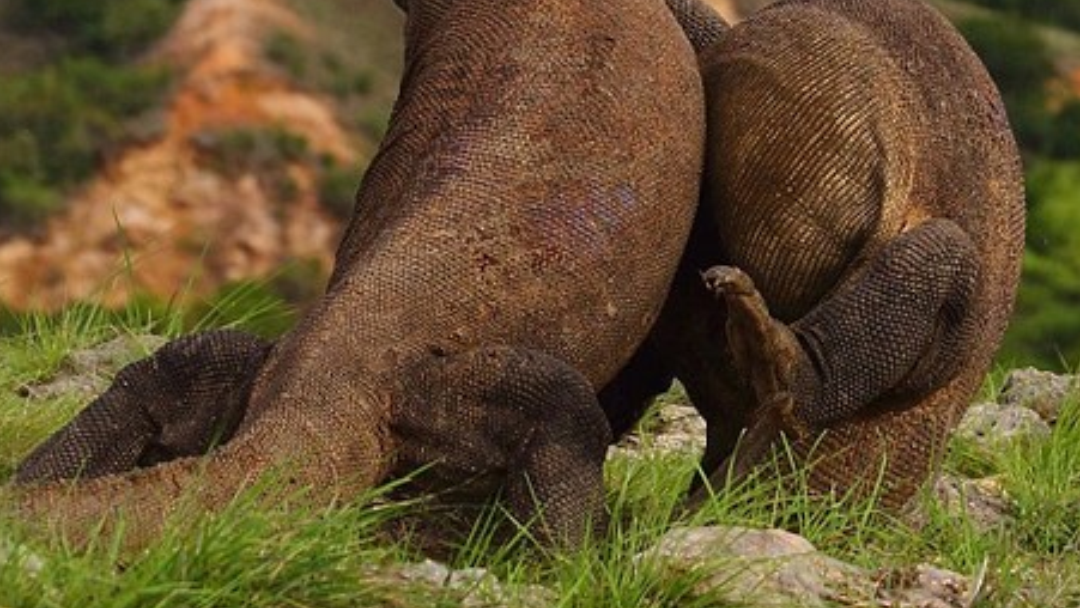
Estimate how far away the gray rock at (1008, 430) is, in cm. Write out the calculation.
Edge pixels: (959, 423), (1050, 431)
True size ≈ 29.7 cm
Size in pixels = √((1050 - 959)² + (431 - 423)²) = 91 px
Focal length ≈ 2690 px
Distance = focal length · true size / size in pixels = 2690 · 29.7 / 91 = 877.9 cm
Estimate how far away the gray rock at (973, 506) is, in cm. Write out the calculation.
Edge pixels: (935, 501), (1013, 501)
True size ≈ 20.9 cm
Size in pixels = 1013 - 935 = 78 px
Distance = focal length · true size / size in pixels = 2690 · 20.9 / 78 = 720.8 cm
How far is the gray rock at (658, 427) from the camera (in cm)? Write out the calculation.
Edge pixels: (611, 446), (706, 441)
True size ≈ 29.9 cm
Size in pixels = √((706 - 611)² + (446 - 441)²) = 95 px
Distance = focal length · true size / size in pixels = 2690 · 29.9 / 95 = 846.6 cm
